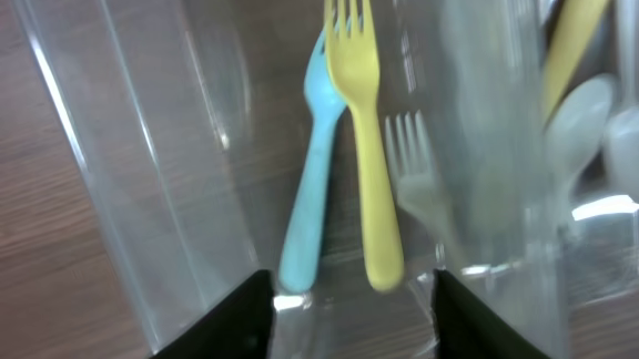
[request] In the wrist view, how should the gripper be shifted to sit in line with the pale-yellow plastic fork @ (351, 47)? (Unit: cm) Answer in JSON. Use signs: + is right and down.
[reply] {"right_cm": -0.2, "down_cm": -4.3}
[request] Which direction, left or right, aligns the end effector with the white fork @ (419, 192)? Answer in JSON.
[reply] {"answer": "right"}
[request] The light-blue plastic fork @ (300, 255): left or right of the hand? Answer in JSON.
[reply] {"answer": "left"}
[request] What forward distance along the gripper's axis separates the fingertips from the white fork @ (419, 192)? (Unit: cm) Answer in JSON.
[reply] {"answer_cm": 11.1}
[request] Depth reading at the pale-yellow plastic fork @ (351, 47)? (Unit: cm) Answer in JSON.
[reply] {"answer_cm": 18.7}
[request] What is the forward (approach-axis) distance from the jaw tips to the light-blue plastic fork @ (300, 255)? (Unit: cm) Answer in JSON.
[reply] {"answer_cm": 9.6}
